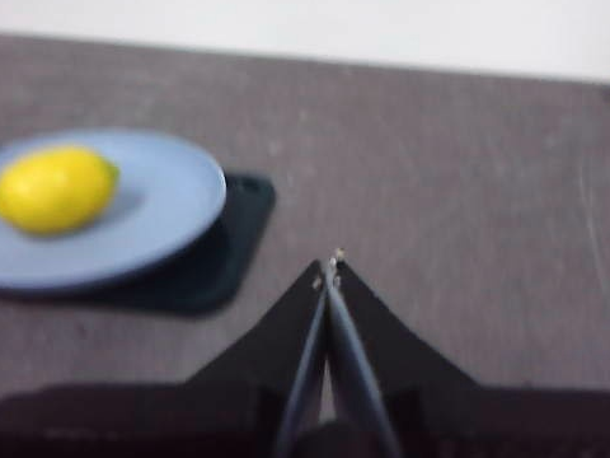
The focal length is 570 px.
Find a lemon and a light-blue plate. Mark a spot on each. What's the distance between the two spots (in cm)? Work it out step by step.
Lemon: pixel (51, 191), depth ≈ 36.7 cm
Light-blue plate: pixel (169, 199), depth ≈ 43.5 cm
Difference across the image ≈ 5.7 cm
Depth difference = 43.5 - 36.7 = 6.8 cm
Straight-line distance = √(difference across the image² + depth difference²) = √(5.7² + 6.8²) = 8.9 cm
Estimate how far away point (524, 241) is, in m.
0.438
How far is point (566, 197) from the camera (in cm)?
49.8
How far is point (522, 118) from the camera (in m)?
0.644
